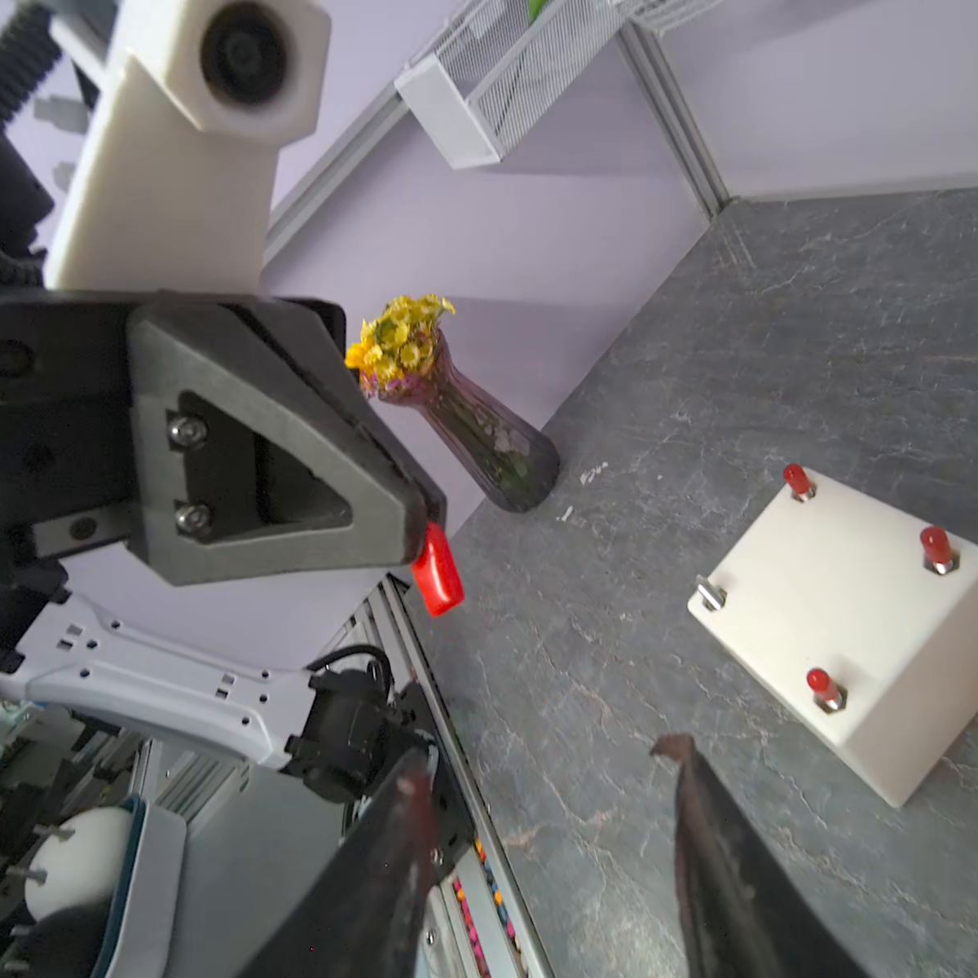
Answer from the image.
Lining the jaws up with the screw at [187, 429] requires a translation of 8cm to the left and 4cm up.
The white box at [839, 602] lies to the gripper's right.
Moving straight along its axis, the tool tip reaches the level of the white box at [839, 602] after 16cm.
